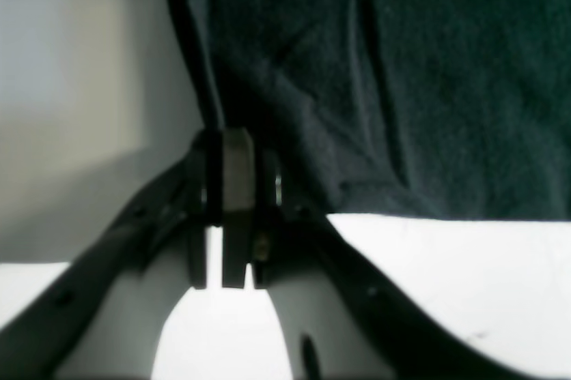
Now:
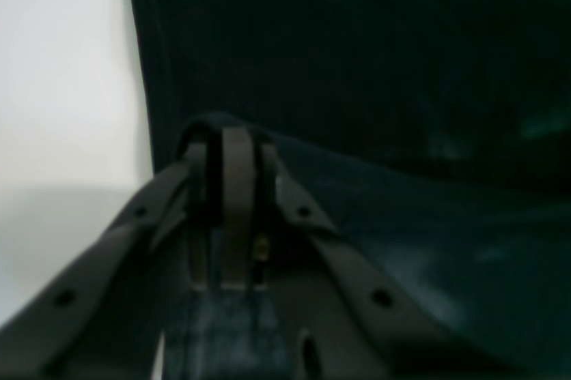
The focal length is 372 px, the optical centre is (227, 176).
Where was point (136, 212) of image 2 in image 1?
on the gripper
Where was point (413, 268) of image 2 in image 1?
out of view
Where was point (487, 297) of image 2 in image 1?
out of view
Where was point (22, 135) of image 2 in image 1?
out of view
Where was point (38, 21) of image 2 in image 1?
out of view
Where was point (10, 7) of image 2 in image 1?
out of view
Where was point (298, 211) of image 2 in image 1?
on the gripper
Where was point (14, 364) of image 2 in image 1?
on the gripper
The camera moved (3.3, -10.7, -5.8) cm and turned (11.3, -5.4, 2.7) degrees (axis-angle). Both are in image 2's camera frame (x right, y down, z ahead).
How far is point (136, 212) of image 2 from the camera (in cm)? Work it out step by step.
Match in image 1: it moves with the camera, so can't triangulate
Estimated depth ≈ 8.7 cm
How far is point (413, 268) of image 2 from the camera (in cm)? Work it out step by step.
Match in image 1: out of view, so can't triangulate
Estimated depth ≈ 19.4 cm
